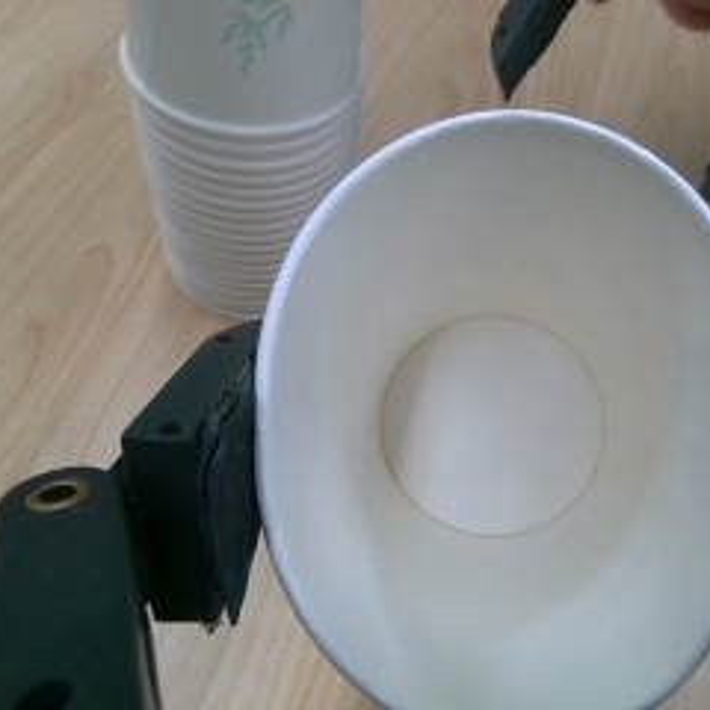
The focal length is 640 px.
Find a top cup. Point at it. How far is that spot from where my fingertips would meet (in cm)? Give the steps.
Where the fingertips would meet: pixel (478, 392), depth ~ 11.2 cm
Top cup: pixel (247, 63), depth ~ 16.3 cm
Ahead = object depth - fingertip depth = 16.3 - 11.2 = 5.1 cm
Right of the fingertips ~ -5.4 cm
Down from the fingertips ~ -8.1 cm
Straight-line distance = sqrt(ahead**2 + right**2 + down**2) = sqrt(5.1**2 + (-5.4)**2 + (-8.1)**2) = 11.0 cm
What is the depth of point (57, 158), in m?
0.283
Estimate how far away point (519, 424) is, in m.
0.135
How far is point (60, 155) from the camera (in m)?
0.284
